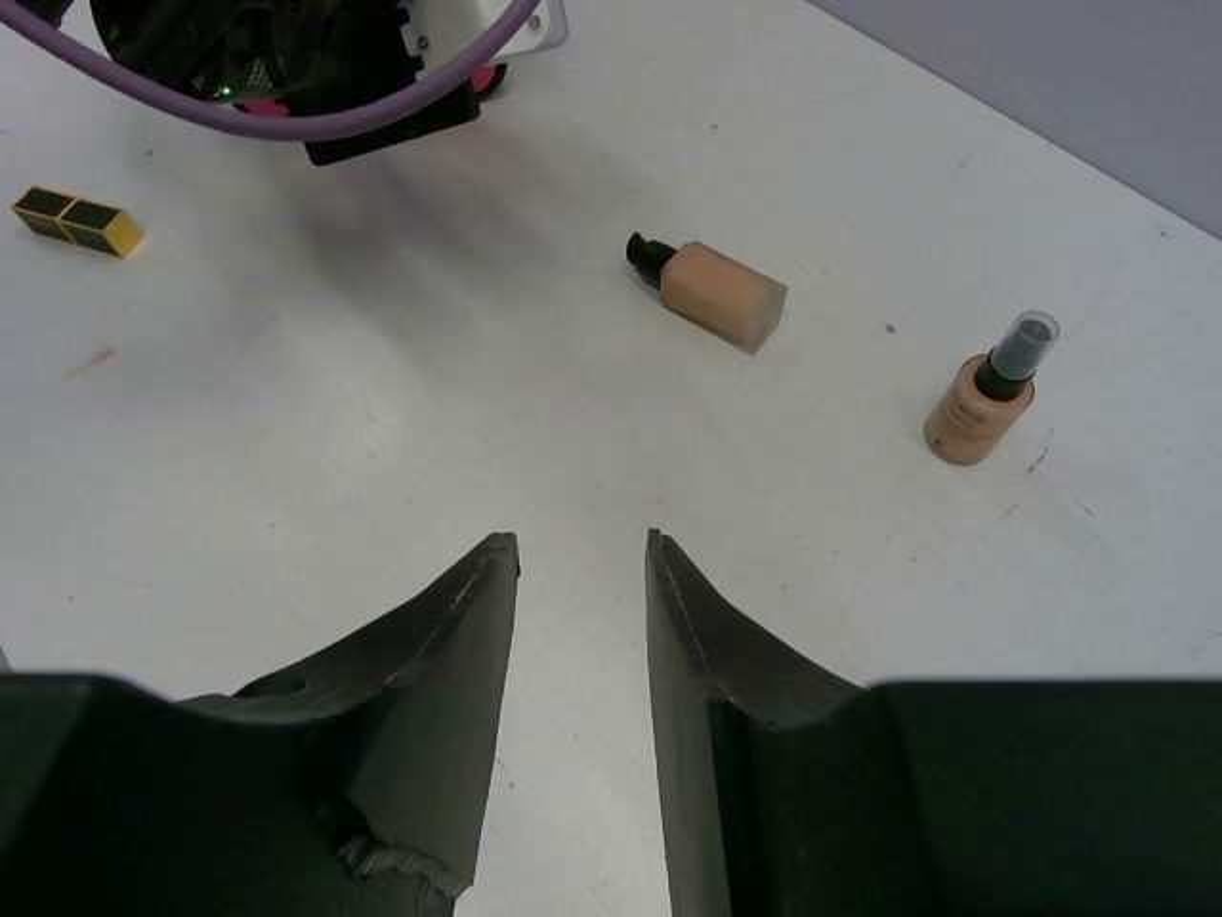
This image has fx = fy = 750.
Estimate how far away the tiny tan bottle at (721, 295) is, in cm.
45.9
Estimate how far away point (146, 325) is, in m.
0.459
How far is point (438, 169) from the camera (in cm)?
52.1
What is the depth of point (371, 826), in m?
0.063
